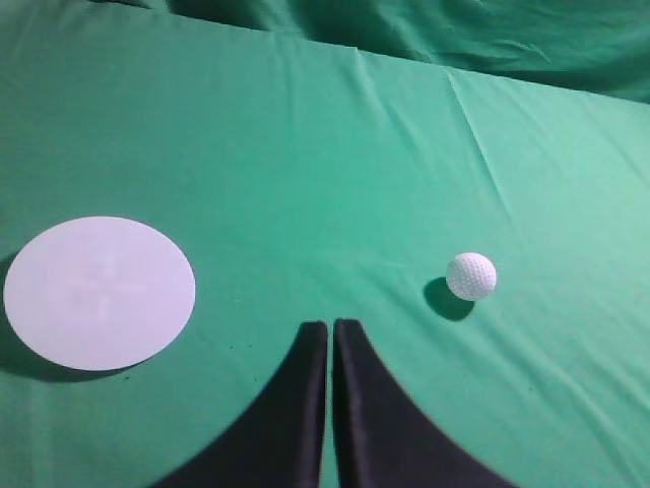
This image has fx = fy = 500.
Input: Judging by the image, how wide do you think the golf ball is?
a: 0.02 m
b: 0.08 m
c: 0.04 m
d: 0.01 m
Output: c
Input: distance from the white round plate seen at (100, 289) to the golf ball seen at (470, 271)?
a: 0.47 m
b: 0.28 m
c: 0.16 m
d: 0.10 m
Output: b
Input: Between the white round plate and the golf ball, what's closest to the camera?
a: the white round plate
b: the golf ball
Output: a
